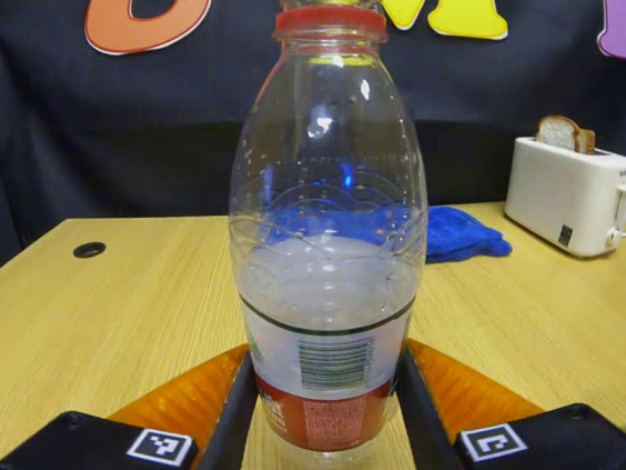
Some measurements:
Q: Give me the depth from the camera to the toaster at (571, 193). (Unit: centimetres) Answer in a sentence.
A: From where the picture was taken, the toaster at (571, 193) is about 36.4 cm away.
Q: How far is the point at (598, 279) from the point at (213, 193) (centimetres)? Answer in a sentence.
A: As the crow flies, the point at (598, 279) to the point at (213, 193) is 60.6 cm.
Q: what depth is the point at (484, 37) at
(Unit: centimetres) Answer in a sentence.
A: From the lens, the point at (484, 37) is about 46.7 cm away.
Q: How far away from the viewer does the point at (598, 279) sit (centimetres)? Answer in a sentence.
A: The z-distance from the camera to the point at (598, 279) is 33.4 cm.
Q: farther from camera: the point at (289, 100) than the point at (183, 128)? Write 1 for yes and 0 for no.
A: 0
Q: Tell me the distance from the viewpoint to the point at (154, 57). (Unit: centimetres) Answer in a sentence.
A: The distance between the lens and the point at (154, 57) is 48.1 cm.
